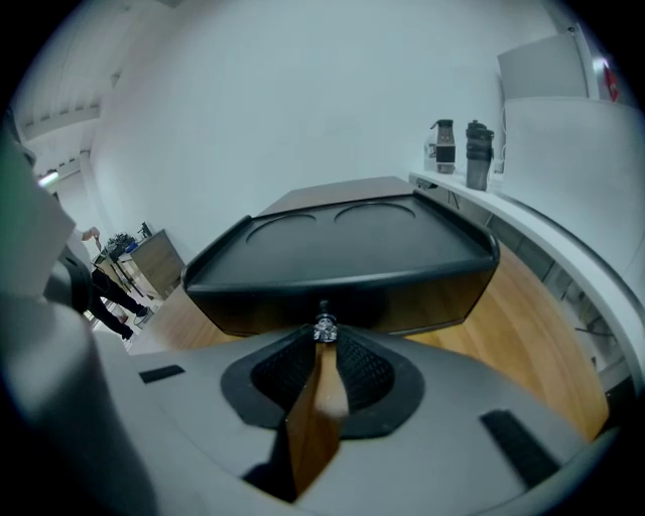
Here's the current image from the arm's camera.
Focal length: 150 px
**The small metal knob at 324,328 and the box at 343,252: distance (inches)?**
2

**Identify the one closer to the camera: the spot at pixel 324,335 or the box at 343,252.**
spot at pixel 324,335

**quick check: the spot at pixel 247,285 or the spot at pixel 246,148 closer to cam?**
spot at pixel 247,285

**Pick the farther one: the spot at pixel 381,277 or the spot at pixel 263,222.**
spot at pixel 263,222

